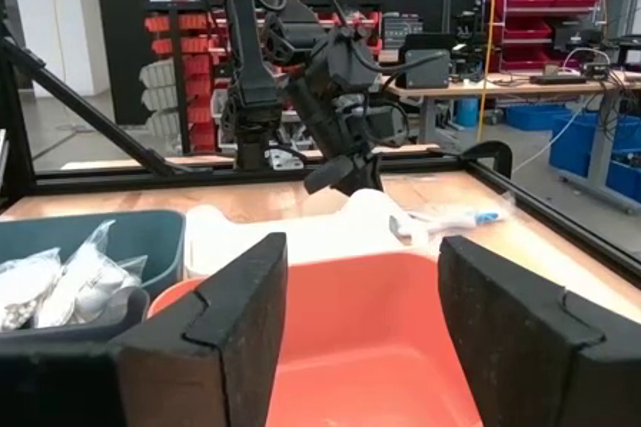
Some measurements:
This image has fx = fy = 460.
**Should the end effector go left or right so it's aligned with the orange tray near 374,327?**
Right.

**With 10 inches more along my pointing direction, would I still be short of the orange tray near 374,327?**
No.

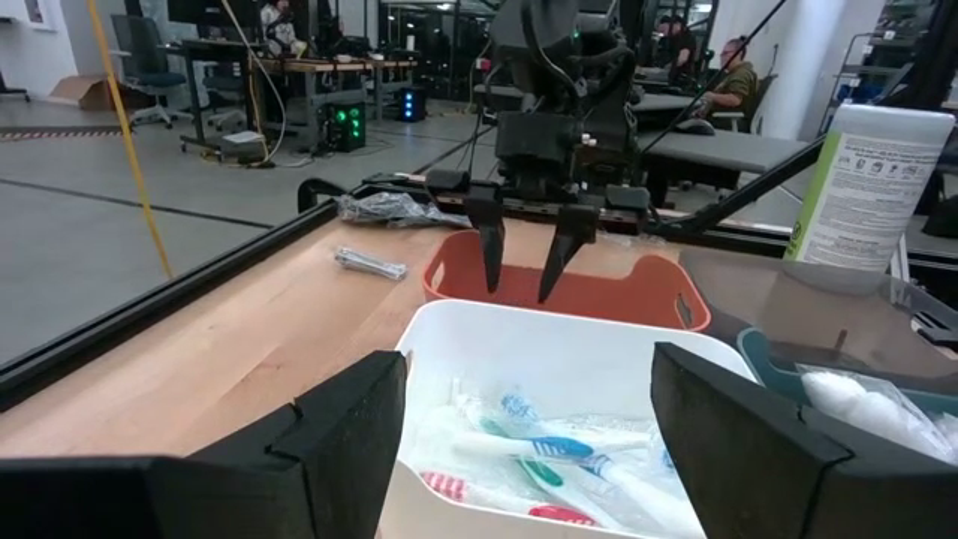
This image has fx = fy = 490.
**Should the end effector go left or right so it's aligned with the orange plastic tray near 659,289?**
Right.

**With 3.1 inches more along my pointing direction, would I still be short of the white rounded plastic tray near 599,352?**
Yes.

